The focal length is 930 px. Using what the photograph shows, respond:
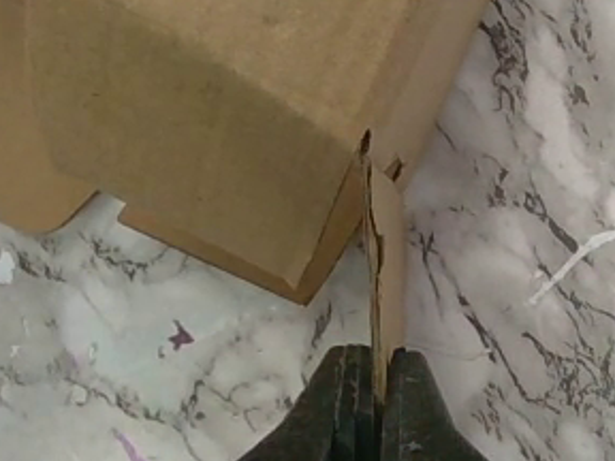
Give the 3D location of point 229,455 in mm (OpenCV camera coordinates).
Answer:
(-17, 52, 217)

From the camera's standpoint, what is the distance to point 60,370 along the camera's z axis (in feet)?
0.74

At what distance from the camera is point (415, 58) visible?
124 mm

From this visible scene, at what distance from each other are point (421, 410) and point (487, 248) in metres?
0.10

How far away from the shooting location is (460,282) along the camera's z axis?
8.14 inches

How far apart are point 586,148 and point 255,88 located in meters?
0.11

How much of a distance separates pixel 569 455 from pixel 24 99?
15.0 centimetres

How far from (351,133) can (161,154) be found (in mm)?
31

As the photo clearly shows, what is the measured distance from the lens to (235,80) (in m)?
0.12

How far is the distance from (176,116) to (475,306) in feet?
0.33

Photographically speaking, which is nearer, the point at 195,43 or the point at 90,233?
the point at 195,43

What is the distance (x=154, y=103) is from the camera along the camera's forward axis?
0.13m

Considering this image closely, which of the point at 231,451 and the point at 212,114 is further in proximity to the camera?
the point at 231,451

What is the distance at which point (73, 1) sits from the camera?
0.12 meters

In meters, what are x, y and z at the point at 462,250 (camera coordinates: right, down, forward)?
(0.035, 0.005, 0.207)

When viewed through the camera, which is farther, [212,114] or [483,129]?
[483,129]

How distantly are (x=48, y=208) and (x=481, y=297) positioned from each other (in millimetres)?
103

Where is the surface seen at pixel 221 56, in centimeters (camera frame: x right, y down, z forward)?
(-1.0, -2.1, 11.7)

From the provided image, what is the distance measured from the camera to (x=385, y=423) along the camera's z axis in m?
0.11

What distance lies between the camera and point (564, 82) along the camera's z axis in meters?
0.20

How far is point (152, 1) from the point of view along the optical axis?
0.384ft
